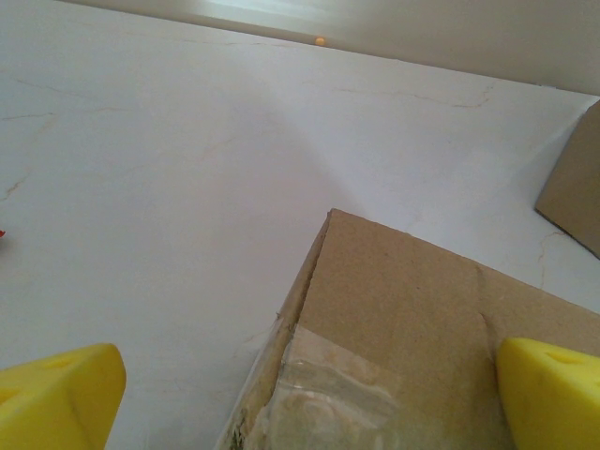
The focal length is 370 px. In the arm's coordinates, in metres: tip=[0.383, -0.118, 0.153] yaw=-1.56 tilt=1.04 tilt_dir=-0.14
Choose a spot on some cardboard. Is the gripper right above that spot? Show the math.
Cardboard: pixel (569, 197)
Spot straight below the gripper: (306, 361)
Gap right in the image ≈ 0.266 m
Gap up in the image ≈ 0.172 m
Image right, in the arm's axes = (cos(yaw), sin(yaw)) = (cos(-1.56), sin(-1.56)) = (0.011, -1.000)
Image up, in the arm's axes = (-sin(yaw), cos(yaw)) = (1.000, 0.011)
Move = gap right · image right + gap up · image up = 0.266 · (0.011, -1.000) + 0.172 · (1.000, 0.011) = (0.175, -0.264) m
New position = tip + move = (0.383, -0.118) + (0.175, -0.264) = (0.558, -0.382) m
Distance to move = √(0.175² + (-0.264)²) = 0.317 m
Lined up (within 0.02 m)? 0.317 ≥ 0.02, so no
